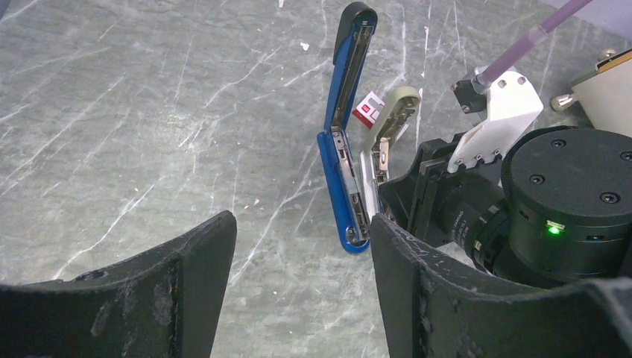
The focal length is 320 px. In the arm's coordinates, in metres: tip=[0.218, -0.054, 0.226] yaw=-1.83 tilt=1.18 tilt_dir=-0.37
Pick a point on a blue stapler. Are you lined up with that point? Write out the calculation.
Blue stapler: at (358, 19)
Spot straight below the gripper: (253, 249)
Offset right in the image ~ 0.063 m
Offset up in the image ~ 0.189 m
Image right, in the arm's axes = (cos(yaw), sin(yaw)) = (cos(-1.83), sin(-1.83)) = (-0.256, -0.967)
Image up, in the arm's axes = (-sin(yaw), cos(yaw)) = (0.967, -0.256)
Move = offset right * image right + offset up * image up = 0.063 * (-0.256, -0.967) + 0.189 * (0.967, -0.256) = (0.167, -0.109) m
New position = tip + move = (0.218, -0.054) + (0.167, -0.109) = (0.385, -0.163) m
Length of the move = sqrt(0.167**2 + (-0.109)**2) = 0.199 m
Lined up (within 0.02 m)? 0.199 >= 0.02, so no
